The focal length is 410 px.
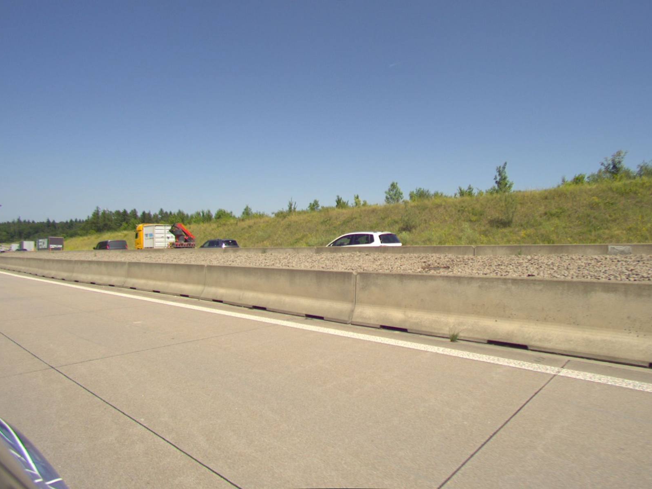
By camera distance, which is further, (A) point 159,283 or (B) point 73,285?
(B) point 73,285

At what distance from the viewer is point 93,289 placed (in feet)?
53.5

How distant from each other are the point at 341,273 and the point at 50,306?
27.8 ft

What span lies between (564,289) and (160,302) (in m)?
10.2

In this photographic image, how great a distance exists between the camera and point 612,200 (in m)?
28.5

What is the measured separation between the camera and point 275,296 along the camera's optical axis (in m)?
9.75

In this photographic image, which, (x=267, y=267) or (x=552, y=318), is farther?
(x=267, y=267)

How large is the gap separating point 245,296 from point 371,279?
414 cm

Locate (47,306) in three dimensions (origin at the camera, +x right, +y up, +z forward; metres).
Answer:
(-7.56, -1.63, 11.40)

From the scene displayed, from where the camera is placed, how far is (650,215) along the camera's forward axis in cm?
2546

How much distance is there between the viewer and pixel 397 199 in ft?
156

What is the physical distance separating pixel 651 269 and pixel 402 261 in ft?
16.8

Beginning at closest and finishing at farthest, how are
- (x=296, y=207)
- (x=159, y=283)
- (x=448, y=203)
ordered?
1. (x=159, y=283)
2. (x=448, y=203)
3. (x=296, y=207)

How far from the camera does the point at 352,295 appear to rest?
26.5 feet

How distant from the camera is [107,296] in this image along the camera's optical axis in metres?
13.5

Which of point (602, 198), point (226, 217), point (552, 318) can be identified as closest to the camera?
point (552, 318)

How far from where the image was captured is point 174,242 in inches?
1765

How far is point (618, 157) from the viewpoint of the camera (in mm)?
31882

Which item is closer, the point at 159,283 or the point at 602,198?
the point at 159,283

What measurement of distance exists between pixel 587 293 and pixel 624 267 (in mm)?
2235

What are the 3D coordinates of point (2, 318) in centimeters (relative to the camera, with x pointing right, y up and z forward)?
(-715, -160, 933)

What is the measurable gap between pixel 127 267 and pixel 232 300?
7662 mm

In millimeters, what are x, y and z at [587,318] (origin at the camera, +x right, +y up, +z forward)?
(3543, -975, 5362)
